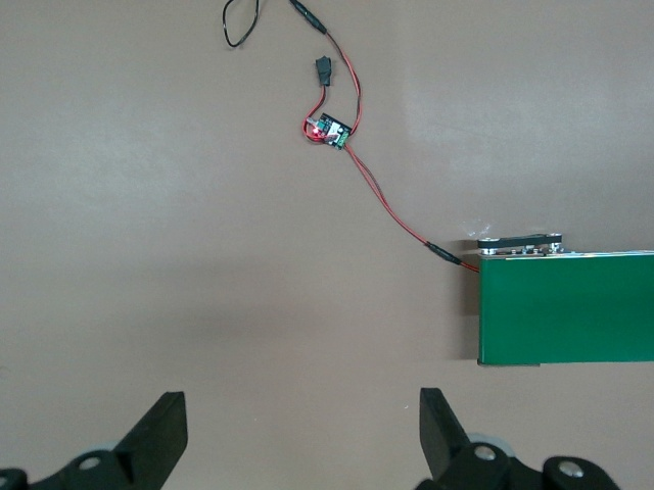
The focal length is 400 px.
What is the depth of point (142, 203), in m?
0.612
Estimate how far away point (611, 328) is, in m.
0.527
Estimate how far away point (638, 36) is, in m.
0.536
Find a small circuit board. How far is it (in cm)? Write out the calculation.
Location: (332, 130)
Edges: (315, 122), (346, 140)
Size in pixels = √((346 − 315)² + (140 − 122)²) = 36 px
Real size ≈ 5.2 cm
Depth = focal length × real size / size in pixels = 400 × 5.2 / 36 = 57.8 cm
